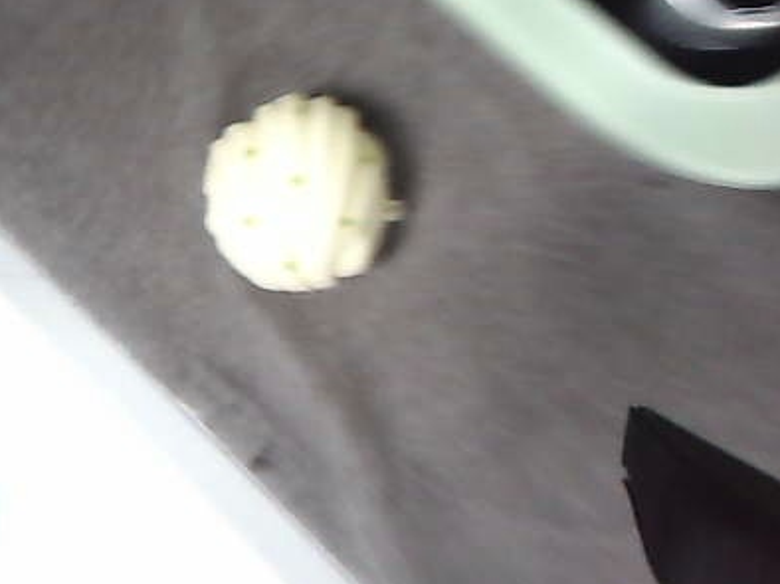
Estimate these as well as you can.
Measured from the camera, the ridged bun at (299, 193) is twenty-five centimetres away.
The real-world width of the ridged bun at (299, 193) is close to six centimetres.
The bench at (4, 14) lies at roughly thirty centimetres from the camera.
